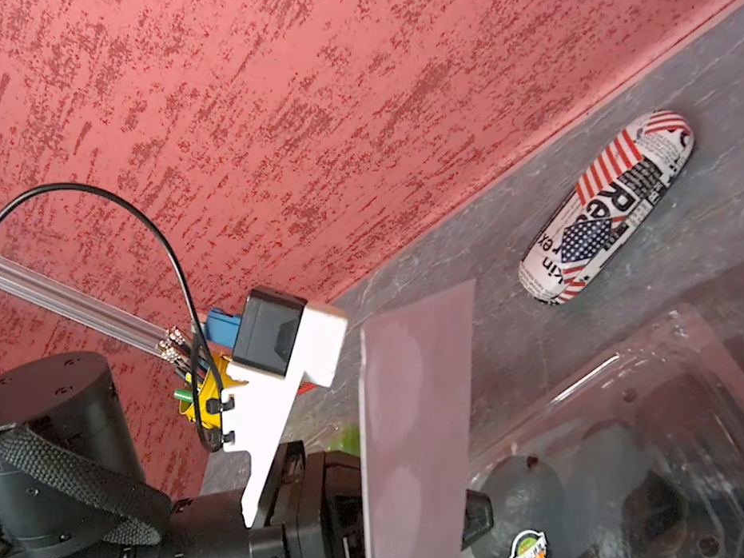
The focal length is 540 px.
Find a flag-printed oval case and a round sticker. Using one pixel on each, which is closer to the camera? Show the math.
Flag-printed oval case: pixel (606, 208), depth ≈ 39.8 cm
Round sticker: pixel (527, 553), depth ≈ 27.5 cm
Compare the depths: 27.5 < 39.8
Answer: round sticker
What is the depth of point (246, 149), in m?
0.626
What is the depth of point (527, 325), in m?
0.466
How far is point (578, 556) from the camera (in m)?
0.271
